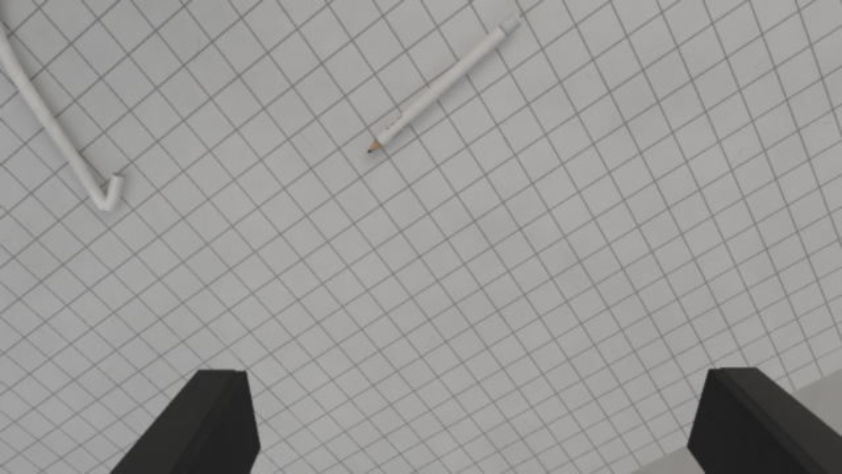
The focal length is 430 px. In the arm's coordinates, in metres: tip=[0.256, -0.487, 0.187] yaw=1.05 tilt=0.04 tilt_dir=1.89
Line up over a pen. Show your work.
Pen: pixel (446, 80)
Going straight down, the gripper lands at: (431, 194)
Error right in the picture ≈ 0.008 m
Error up in the picture ≈ 0.065 m
Picture right, in the arm's axes = (cos(yaw), sin(yaw)) = (cos(1.05), sin(1.05)) = (0.498, 0.867)
Picture up, in the arm's axes = (-sin(yaw), cos(yaw)) = (-0.867, 0.498)
Move = error right · picture right + error up · picture up = 0.008 · (0.498, 0.867) + 0.065 · (-0.867, 0.498) = (-0.052, 0.039) m
Target = tip + move = (0.256, -0.487) + (-0.052, 0.039) = (0.204, -0.448) m
Distance to move = √((-0.052)² + 0.039²) = 0.065 m
Lined up before the move (within 0.02 m)? 0.065 ≥ 0.02, so no
